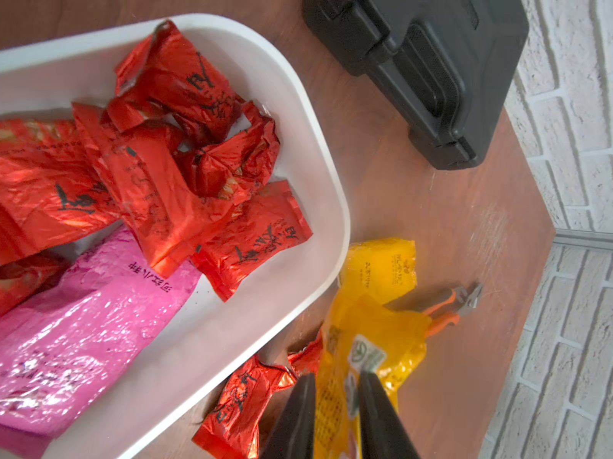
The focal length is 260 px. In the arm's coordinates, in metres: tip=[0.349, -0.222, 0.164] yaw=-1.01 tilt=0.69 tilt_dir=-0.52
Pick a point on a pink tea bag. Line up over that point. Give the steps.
Pink tea bag: pixel (77, 326)
Going straight down, the gripper lands at: (322, 361)
Error right in the image ~ -0.089 m
Error up in the image ~ -0.001 m
Image right, in the arm's axes = (cos(yaw), sin(yaw)) = (cos(-1.01), sin(-1.01)) = (0.532, -0.847)
Image up, in the arm's axes = (-sin(yaw), cos(yaw)) = (0.847, 0.532)
Move = error right * image right + error up * image up = -0.089 * (0.532, -0.847) + (-0.001) * (0.847, 0.532) = (-0.048, 0.075) m
New position = tip + move = (0.349, -0.222) + (-0.048, 0.075) = (0.301, -0.147) m
Distance to move = sqrt((-0.048)**2 + 0.075**2) = 0.089 m
Lined up already (within 0.02 m)? 0.089 >= 0.02, so no
